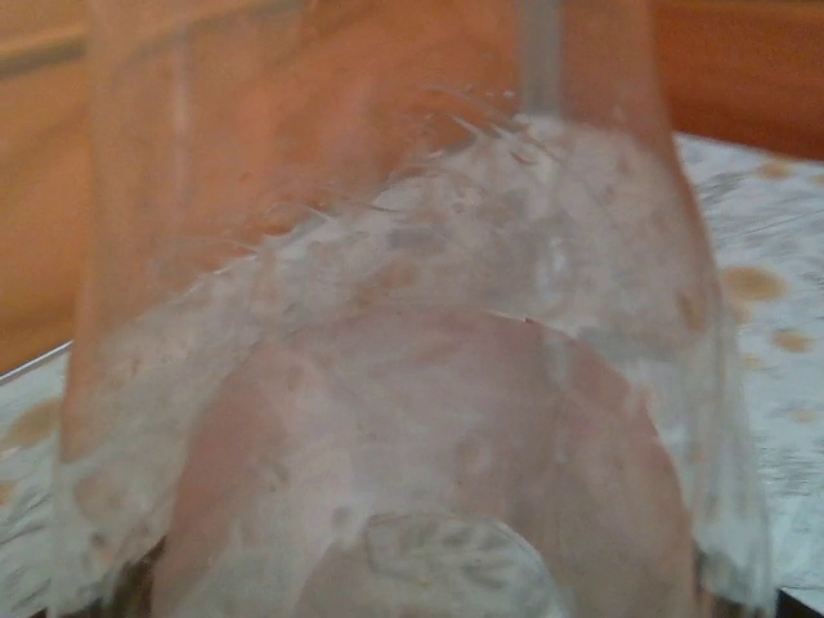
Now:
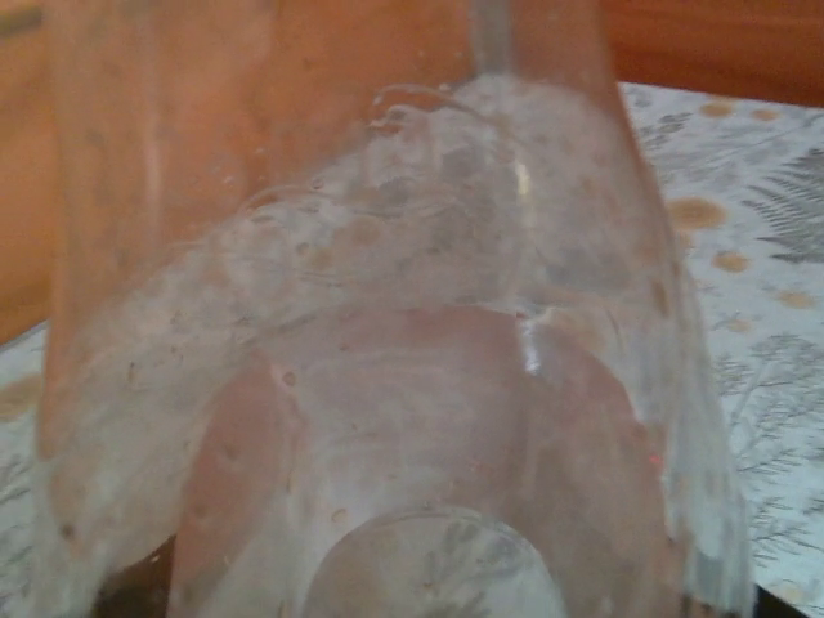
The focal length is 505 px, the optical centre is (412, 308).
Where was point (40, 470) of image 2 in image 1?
[55, 503]
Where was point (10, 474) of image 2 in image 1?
[25, 504]
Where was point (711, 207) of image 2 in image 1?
[768, 279]
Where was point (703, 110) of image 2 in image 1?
[760, 170]
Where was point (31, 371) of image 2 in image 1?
[53, 396]
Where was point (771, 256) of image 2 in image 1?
out of view
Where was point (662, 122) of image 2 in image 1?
[716, 181]
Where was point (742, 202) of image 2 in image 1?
[802, 275]
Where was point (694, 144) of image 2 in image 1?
[750, 207]
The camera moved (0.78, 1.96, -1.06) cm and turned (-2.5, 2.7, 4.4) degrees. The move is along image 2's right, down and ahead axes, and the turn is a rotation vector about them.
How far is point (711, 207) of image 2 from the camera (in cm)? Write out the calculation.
Same point in image 1: (768, 279)
Lens distortion: small
Corrected for the turn = (768, 279) rotated by (2.5, -2.7, -4.4) degrees = (731, 232)
Parallax in y = 232 - 207 = 25 px
Pixels from centre = 232 - 308 = -76 px
Depth = (focal length × move down - pixels from centre × move ahead) / parallax = (505 × 1.96 - (-76) × (-1.06)) / 25 = (989.8 - 80.56) / 25 = 909.24 / 25 = 36.4 cm
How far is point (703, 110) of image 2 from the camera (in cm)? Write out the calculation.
Same point in image 1: (760, 170)
Lens distortion: small
Corrected for the turn = (760, 170) rotated by (2.5, -2.7, -4.4) degrees = (718, 125)
Parallax in x = 718 - 703 = 15 px
Pixels from centre = 718 - 412 = 306 px
Depth = (focal length × move right - pixels from centre × move ahead) / parallax = (505 × 0.78 - 306 × (-1.06)) / 15 = (393.9 - (-324.36)) / 15 = 718.26 / 15 = 47.9 cm
